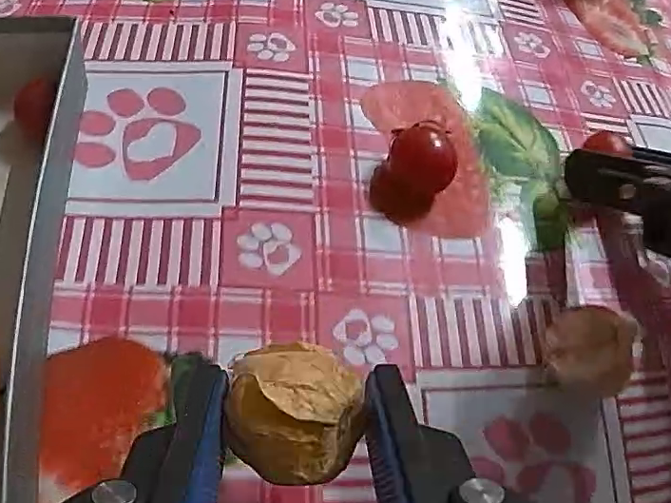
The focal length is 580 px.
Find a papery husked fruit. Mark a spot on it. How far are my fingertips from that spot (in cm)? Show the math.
Where the fingertips would meet: at (293, 389), depth ~ 13.1 cm
Papery husked fruit: at (296, 426), depth ~ 10.3 cm
Ahead = object depth - fingertip depth = 10.3 - 13.1 = -2.8 cm
Right of the fingertips ~ 0.1 cm
Down from the fingertips ~ 0.0 cm
Total distance = sqrt(ahead**2 + right**2 + down**2) = sqrt((-2.8)**2 + 0.1**2 + 0.0**2) = 2.8 cm
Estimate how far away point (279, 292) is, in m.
0.176
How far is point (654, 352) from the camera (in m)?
0.181
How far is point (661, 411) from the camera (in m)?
0.169
